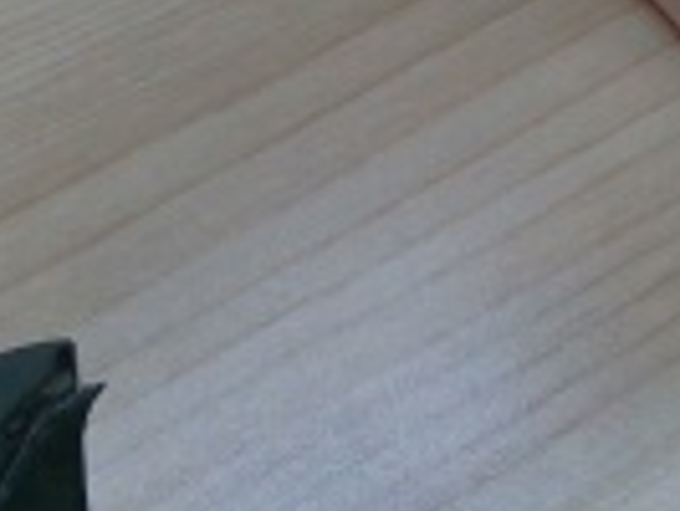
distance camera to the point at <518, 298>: 0.167 m
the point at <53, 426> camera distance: 0.090 m
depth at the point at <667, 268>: 0.169 m
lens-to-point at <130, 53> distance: 0.187 m
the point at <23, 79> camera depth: 0.184 m
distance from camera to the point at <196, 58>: 0.186 m
